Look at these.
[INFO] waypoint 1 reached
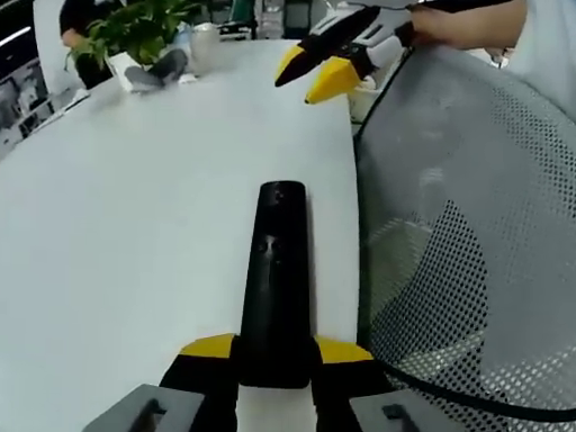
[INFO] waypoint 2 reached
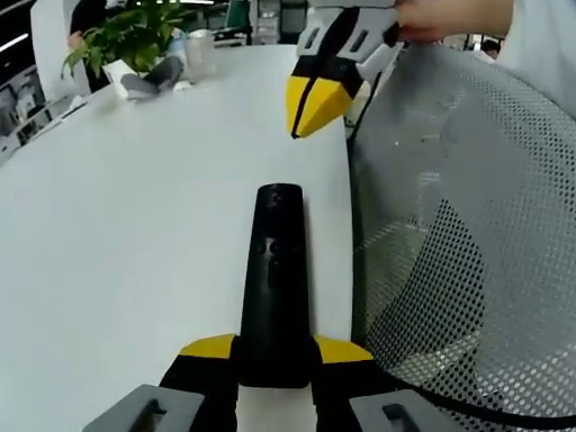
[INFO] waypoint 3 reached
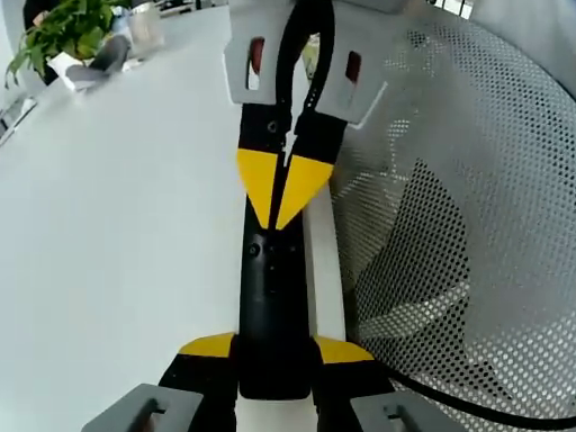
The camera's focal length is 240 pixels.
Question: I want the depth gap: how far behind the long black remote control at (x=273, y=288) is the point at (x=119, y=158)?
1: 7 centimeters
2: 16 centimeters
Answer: 1: 7 centimeters

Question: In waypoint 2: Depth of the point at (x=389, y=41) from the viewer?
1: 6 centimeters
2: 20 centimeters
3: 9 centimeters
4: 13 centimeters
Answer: 4: 13 centimeters

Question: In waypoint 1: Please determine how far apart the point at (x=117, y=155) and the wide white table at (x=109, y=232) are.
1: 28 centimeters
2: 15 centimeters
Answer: 2: 15 centimeters

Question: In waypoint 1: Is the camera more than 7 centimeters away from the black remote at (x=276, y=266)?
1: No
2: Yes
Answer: 2: Yes

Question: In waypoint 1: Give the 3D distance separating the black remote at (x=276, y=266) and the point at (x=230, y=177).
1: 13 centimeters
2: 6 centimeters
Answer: 1: 13 centimeters

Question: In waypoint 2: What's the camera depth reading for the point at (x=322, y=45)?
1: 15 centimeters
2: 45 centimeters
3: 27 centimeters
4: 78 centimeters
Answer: 1: 15 centimeters

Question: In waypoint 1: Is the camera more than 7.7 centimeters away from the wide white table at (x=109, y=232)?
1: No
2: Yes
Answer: 2: Yes

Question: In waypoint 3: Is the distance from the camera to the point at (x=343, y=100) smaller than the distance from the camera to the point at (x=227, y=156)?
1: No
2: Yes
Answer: 2: Yes

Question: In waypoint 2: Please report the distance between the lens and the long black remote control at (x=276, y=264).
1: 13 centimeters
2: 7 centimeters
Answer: 1: 13 centimeters

